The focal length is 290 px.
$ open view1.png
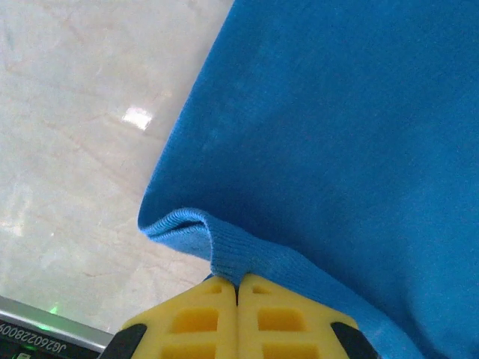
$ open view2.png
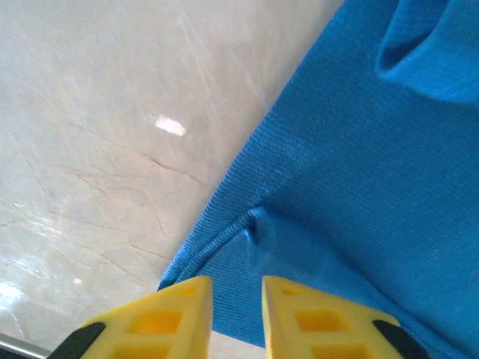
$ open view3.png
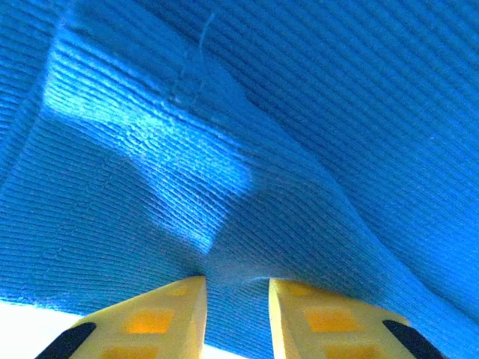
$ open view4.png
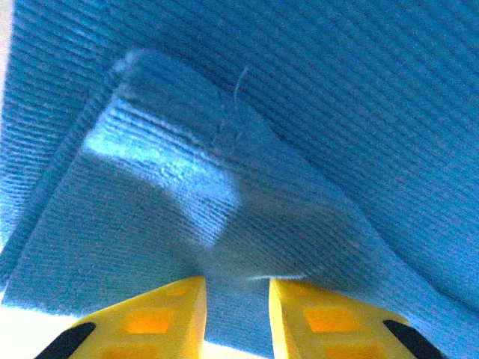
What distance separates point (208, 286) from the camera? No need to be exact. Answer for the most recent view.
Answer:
approx. 4 in
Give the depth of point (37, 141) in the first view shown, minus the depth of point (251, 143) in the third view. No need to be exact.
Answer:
3 in
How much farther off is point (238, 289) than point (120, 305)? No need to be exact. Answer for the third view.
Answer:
approx. 1 in
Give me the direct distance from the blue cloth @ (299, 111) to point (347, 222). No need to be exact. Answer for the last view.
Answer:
approx. 1 in
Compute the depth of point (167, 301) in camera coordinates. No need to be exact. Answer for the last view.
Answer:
approx. 3 in
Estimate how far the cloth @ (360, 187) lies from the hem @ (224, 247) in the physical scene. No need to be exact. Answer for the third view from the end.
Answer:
approx. 2 in
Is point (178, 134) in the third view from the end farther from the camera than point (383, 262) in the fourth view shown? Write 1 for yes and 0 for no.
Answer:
1
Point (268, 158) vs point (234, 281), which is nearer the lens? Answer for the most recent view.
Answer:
point (268, 158)
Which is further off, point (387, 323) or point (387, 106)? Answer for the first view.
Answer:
point (387, 323)
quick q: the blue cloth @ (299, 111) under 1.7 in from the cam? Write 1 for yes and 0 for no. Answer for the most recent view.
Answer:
0
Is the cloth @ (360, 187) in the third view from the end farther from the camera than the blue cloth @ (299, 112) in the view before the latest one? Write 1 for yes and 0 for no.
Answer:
1
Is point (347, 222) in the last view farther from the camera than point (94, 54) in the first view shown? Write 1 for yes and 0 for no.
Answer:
0
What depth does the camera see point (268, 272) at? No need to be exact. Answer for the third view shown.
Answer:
approx. 3 in
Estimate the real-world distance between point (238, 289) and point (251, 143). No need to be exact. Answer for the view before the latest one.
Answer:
approx. 2 in
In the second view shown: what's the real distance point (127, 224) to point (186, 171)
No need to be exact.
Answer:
approx. 2 in
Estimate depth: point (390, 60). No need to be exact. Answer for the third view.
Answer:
approx. 2 in
